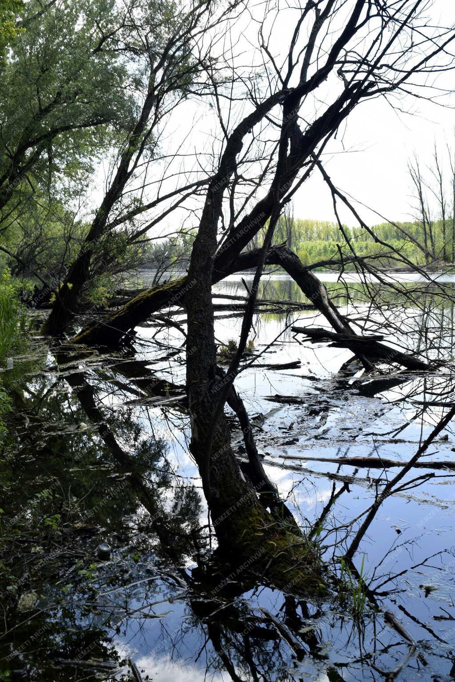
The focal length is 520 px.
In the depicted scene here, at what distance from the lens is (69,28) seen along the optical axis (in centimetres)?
1324

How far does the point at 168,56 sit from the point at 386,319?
35.1ft

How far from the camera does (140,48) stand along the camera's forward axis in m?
13.1

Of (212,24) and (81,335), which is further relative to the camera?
(81,335)

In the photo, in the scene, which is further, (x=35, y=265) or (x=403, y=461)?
(x=35, y=265)

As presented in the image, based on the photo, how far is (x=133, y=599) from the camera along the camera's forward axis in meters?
2.71

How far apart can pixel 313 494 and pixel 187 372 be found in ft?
4.46

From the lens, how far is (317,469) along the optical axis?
4391mm

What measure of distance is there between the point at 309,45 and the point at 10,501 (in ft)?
12.7

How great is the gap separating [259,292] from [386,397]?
14.2 meters

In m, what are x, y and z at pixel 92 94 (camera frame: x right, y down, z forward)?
(-3.46, -6.32, 13.23)

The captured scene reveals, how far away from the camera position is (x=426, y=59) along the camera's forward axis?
268 cm

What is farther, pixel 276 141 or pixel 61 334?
pixel 61 334

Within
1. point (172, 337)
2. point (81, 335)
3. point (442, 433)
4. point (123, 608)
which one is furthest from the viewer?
point (172, 337)

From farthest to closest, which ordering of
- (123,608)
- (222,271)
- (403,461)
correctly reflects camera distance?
(222,271), (403,461), (123,608)

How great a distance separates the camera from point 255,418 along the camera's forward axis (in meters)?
5.80

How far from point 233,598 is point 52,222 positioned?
58.1ft

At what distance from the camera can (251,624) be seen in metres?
2.49

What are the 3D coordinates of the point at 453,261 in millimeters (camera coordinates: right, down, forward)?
(1773, -622, 4059)

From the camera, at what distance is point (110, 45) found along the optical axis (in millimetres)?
14000

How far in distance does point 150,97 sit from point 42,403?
846cm

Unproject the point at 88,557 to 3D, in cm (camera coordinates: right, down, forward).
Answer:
(-82, 128, 307)

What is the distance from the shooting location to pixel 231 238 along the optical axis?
6.14m
